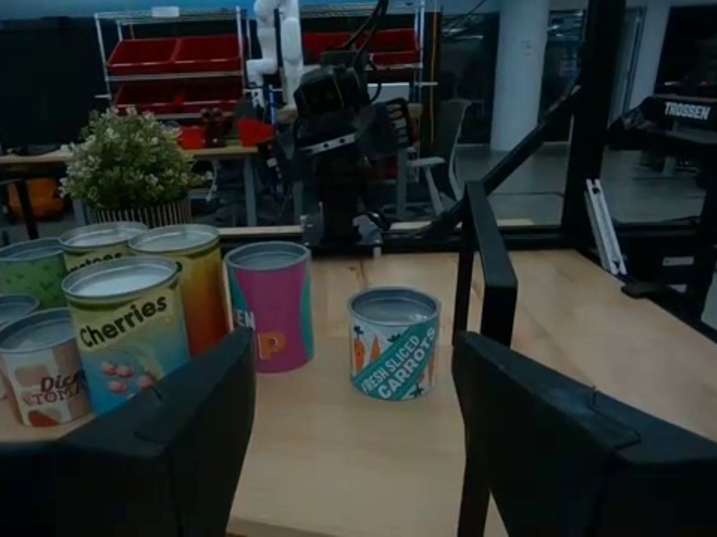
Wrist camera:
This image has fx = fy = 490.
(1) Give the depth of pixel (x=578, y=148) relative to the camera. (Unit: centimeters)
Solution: 74.0
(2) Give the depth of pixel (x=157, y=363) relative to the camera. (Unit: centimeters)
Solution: 28.4
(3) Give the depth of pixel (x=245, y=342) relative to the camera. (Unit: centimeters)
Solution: 9.5
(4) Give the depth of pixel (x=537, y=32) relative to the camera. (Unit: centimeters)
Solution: 538.2
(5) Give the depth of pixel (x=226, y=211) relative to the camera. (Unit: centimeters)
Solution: 345.7
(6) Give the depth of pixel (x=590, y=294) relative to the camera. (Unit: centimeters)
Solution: 61.4
